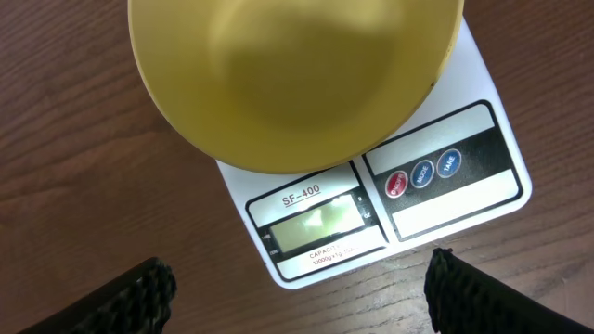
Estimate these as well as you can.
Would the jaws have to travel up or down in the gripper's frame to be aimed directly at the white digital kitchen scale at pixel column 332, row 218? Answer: To aim directly at the white digital kitchen scale at pixel column 332, row 218, the end effector must shift, in its own frame, down.
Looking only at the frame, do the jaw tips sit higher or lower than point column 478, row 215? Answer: The jaw tips are lower in the frame.
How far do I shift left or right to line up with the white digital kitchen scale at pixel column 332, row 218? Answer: To be in line with the white digital kitchen scale, the fingertips should slide 2.0cm right.
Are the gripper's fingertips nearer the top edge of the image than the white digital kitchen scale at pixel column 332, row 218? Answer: No.
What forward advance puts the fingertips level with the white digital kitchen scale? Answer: The approach depth from the fingertips to the white digital kitchen scale is about 7.0cm.
